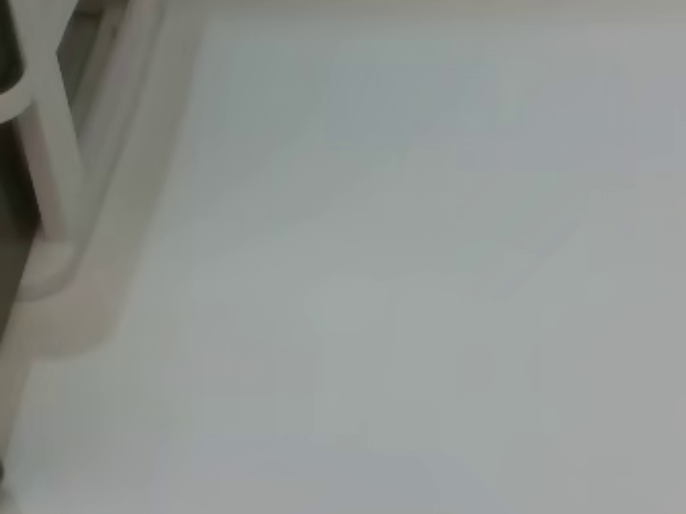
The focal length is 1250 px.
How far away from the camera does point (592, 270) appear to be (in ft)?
1.673

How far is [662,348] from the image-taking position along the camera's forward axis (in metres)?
0.482

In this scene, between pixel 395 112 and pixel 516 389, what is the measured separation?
166 millimetres

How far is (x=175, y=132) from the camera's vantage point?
56.7cm

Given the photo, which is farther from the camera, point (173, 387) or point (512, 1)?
point (512, 1)

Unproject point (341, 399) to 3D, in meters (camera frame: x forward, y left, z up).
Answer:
(0.462, 0.000, -0.053)

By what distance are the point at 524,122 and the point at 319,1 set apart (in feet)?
0.443

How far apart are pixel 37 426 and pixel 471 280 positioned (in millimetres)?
178

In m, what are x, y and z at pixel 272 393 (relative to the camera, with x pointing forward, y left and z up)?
(0.464, 0.026, -0.051)

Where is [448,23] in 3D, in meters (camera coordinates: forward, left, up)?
(0.628, -0.053, 0.117)

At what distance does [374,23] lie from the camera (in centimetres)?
62.7

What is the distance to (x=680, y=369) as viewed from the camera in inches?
18.72

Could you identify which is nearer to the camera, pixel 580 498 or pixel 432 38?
pixel 580 498

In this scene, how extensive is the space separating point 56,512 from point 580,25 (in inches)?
14.02

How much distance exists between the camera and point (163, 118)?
0.574 metres

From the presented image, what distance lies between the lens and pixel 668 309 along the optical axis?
1.627 ft

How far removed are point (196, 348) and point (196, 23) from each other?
0.212 metres

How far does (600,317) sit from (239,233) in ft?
0.497

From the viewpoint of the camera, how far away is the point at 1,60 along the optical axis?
437mm

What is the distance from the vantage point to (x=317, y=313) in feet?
1.612
